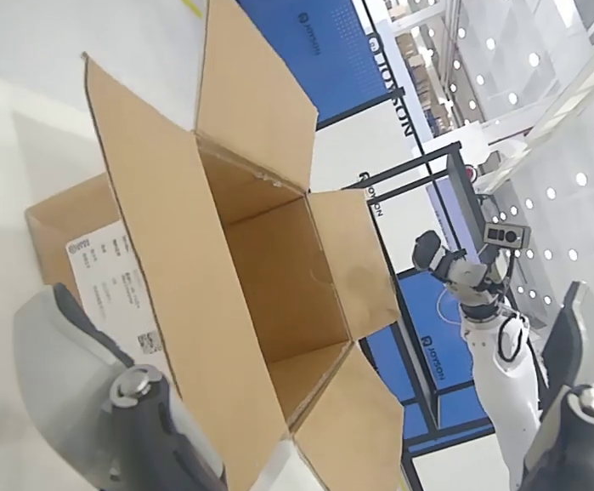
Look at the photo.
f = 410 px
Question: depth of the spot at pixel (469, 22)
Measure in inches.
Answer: Looks like 244.9 in.

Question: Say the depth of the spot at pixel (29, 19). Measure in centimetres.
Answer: 140.4 cm.

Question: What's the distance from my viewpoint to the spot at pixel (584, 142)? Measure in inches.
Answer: Around 217.7 in.

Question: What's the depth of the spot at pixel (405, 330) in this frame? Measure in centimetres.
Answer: Its depth is about 127.8 cm.

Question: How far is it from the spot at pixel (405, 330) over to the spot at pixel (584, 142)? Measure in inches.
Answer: It's about 240.2 in.

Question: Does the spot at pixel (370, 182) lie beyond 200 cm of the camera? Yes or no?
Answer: No

